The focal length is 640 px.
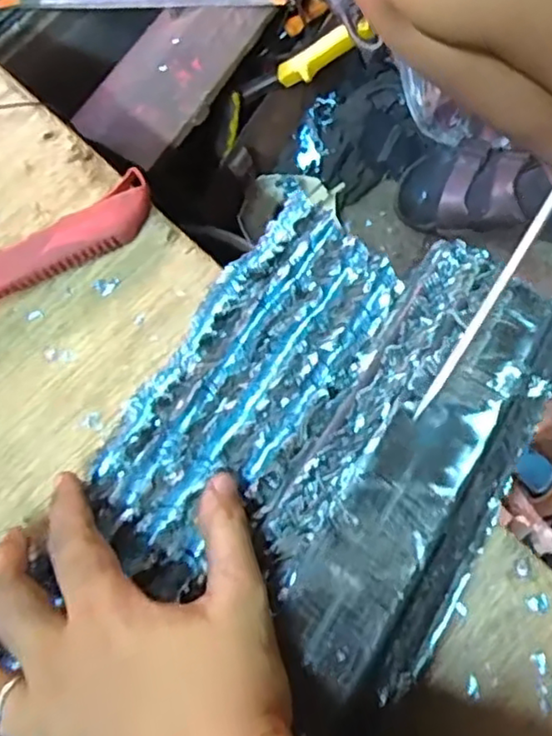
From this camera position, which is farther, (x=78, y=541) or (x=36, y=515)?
(x=36, y=515)

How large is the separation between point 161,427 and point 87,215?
0.128 metres

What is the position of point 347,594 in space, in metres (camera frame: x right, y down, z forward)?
(0.033, 0.088, 0.293)

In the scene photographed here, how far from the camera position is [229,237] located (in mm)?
634

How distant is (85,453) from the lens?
14.24 inches

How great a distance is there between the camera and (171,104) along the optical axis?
55.8 cm

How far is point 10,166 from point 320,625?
31.3cm

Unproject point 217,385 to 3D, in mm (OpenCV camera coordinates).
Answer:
(-26, 4, 333)

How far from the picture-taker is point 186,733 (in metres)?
0.257

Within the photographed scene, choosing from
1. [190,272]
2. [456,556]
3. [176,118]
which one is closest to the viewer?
[456,556]

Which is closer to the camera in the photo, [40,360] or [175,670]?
[175,670]

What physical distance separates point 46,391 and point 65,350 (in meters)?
0.023

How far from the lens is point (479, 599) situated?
312mm

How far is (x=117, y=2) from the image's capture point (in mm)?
581

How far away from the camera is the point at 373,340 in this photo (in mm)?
330

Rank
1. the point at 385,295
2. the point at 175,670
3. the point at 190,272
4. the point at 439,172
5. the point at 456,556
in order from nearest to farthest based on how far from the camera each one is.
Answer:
the point at 175,670
the point at 456,556
the point at 385,295
the point at 190,272
the point at 439,172

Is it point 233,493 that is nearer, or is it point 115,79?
point 233,493

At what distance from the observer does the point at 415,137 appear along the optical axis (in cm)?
66.1

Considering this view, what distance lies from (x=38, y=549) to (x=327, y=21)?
22.96 inches

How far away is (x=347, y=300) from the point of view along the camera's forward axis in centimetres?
33.3

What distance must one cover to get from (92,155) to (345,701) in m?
0.317

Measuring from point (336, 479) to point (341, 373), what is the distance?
0.051 m

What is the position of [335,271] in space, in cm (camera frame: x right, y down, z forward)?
(3.3, -5.4, 33.8)
